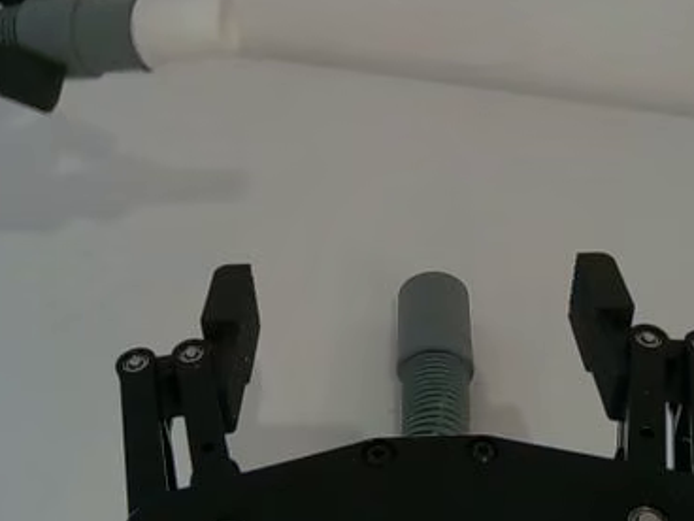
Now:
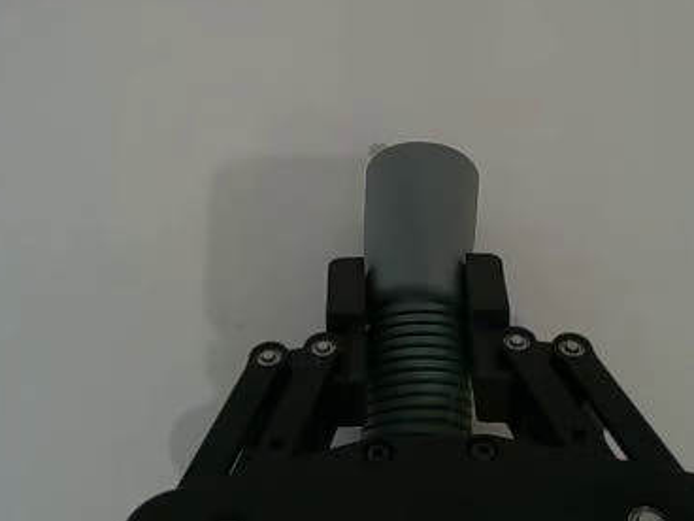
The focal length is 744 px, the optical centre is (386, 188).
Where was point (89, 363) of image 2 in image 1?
[245, 427]
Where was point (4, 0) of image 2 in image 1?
[183, 198]
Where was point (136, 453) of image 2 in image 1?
hidden
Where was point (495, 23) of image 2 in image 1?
[514, 223]
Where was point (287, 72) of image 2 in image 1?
[375, 250]
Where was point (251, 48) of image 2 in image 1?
[350, 234]
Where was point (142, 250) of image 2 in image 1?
[280, 358]
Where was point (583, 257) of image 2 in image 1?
[575, 373]
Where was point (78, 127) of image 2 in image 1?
hidden
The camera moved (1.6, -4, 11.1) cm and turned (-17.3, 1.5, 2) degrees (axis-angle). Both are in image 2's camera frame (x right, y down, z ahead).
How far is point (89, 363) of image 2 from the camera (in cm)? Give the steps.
Match in image 1: (245, 427)
Lens distortion: small
Corrected for the turn = (245, 427) rotated by (17.3, -1.5, -2) degrees = (236, 200)
Parallax in y = 200 - 363 = -163 px
Pixels from centre = 200 - 188 = 12 px
Depth = (focal length × move down - pixels from centre × move ahead) / parallax = (744 × (-4) - 12 × 11.1) / (-163) = (-2976 - 133.2) / (-163) = -3109.2 / (-163) = 19.1 cm
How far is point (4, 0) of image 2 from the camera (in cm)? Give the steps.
Match in image 1: (183, 198)
Lens distortion: small
Corrected for the turn = (183, 198) rotated by (17.3, -1.5, -2) degrees = (149, -26)
Parallax in x = 149 - 4 = 145 px
Pixels from centre = 149 - 386 = -237 px
Depth = (focal length × move right - pixels from centre × move ahead) / parallax = (744 × 1.6 - (-237) × 11.1) / 145 = (1190.4 - (-2630.7)) / 145 = 3821.1 / 145 = 26.4 cm
